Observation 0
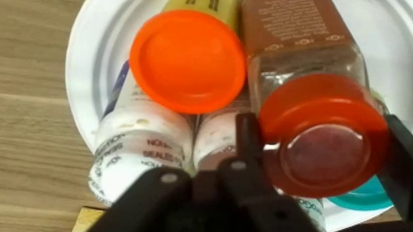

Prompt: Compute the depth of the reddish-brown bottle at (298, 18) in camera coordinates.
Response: The depth is 18.2 centimetres.

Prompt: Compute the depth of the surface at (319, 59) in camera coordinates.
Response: That's 16.0 centimetres.

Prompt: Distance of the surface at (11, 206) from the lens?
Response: Depth: 35.7 centimetres.

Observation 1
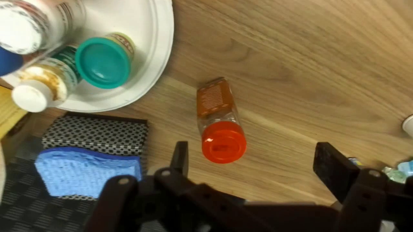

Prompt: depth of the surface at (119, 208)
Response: 9.0 centimetres.

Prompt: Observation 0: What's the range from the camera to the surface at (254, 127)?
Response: Depth: 15.2 centimetres.

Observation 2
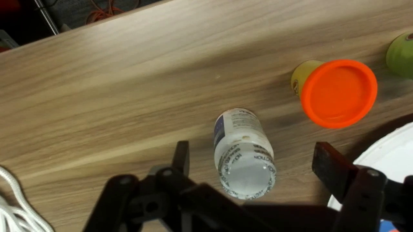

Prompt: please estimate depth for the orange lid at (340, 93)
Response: Maybe 17.1 centimetres.

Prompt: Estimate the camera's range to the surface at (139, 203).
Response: About 10.8 centimetres.

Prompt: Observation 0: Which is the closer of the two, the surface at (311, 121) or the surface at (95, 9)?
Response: The surface at (311, 121) is in front.

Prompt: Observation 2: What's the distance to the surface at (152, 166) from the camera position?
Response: The surface at (152, 166) sits about 25.8 centimetres away.

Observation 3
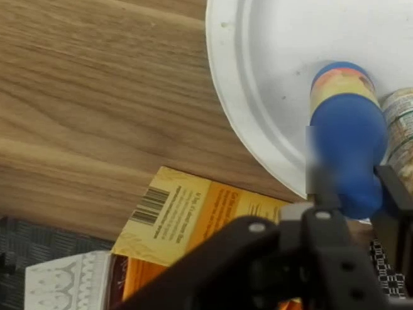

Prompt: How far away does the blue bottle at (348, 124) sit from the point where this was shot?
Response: Roughly 17.7 centimetres from the viewpoint.

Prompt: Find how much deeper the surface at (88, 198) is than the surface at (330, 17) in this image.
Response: 9.9 centimetres farther.

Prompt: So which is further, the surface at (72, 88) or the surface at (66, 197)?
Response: It's the surface at (66, 197).

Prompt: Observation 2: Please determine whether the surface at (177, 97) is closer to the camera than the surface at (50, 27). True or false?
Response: True.

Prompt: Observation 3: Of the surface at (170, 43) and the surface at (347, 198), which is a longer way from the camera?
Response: I think the surface at (170, 43).

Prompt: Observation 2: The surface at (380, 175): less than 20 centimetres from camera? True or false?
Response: True.

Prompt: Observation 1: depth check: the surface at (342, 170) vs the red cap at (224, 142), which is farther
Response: The farther one is the red cap at (224, 142).

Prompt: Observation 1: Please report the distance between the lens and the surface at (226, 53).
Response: About 28.4 centimetres from the camera.

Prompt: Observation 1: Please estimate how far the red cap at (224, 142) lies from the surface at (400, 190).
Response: 13.5 centimetres

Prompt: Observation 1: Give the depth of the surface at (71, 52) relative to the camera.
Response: Estimated at 24.7 centimetres.

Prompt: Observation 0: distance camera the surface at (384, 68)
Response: Maybe 24.7 centimetres.

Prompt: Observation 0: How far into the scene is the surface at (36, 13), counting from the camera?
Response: Depth: 25.2 centimetres.

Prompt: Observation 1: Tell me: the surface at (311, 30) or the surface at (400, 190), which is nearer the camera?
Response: The surface at (400, 190) is closer to the camera.

